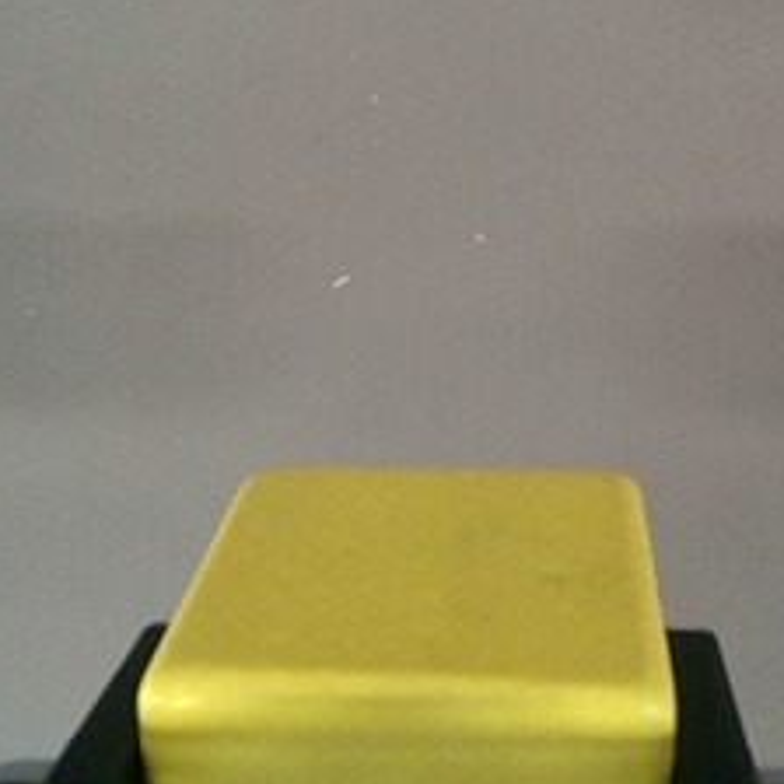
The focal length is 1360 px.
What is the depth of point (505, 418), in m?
0.38
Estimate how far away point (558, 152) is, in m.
0.35
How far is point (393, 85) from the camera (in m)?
0.34
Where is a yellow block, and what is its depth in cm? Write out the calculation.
Location: (404, 705)
Edge pixels: (148, 757), (670, 757)
Apparent span = 670 - 148 = 522 px
Physical span ~ 4.8 cm
Distance = focal length * physical span / apparent span = 1360 * 4.8 / 522 = 12.5 cm
